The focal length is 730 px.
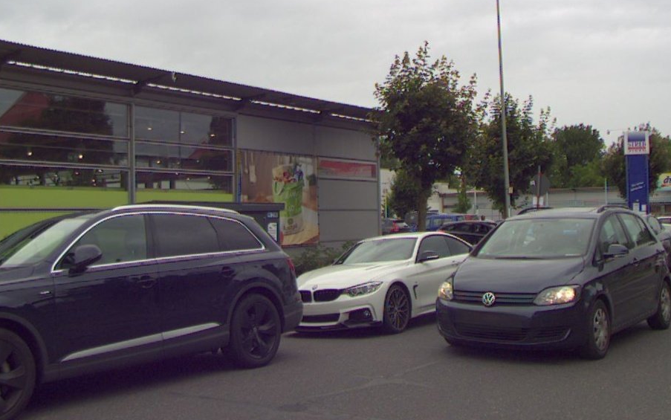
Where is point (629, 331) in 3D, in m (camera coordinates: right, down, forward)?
(3.60, 1.45, 9.49)

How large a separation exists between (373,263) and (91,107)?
10.5 metres

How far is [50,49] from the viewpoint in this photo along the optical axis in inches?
578

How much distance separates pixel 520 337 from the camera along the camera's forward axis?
8.06 meters

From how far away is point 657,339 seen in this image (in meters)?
8.89

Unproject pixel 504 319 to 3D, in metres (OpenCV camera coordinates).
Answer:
(1.78, 1.12, 8.06)

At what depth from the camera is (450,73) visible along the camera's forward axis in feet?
78.4

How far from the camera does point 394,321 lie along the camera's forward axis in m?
10.4

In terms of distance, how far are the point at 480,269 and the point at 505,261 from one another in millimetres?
285

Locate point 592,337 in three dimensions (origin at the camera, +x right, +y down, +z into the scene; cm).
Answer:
(270, 129, 809)

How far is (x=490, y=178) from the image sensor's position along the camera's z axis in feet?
101

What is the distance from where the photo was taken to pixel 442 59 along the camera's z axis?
75.9ft

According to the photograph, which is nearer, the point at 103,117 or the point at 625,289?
the point at 625,289

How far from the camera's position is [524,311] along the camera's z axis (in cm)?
804

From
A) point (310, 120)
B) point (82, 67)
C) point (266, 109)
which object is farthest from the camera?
point (310, 120)

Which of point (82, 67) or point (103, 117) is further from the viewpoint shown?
point (103, 117)

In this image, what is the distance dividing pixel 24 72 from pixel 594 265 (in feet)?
41.5

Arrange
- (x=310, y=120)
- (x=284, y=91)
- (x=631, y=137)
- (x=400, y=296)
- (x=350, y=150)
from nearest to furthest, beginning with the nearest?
1. (x=400, y=296)
2. (x=284, y=91)
3. (x=310, y=120)
4. (x=350, y=150)
5. (x=631, y=137)

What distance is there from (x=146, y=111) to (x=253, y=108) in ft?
10.8

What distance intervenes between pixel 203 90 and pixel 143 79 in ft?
7.97

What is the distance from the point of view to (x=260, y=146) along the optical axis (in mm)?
22064

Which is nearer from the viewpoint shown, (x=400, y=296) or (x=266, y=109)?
(x=400, y=296)

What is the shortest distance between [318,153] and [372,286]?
14.9 metres
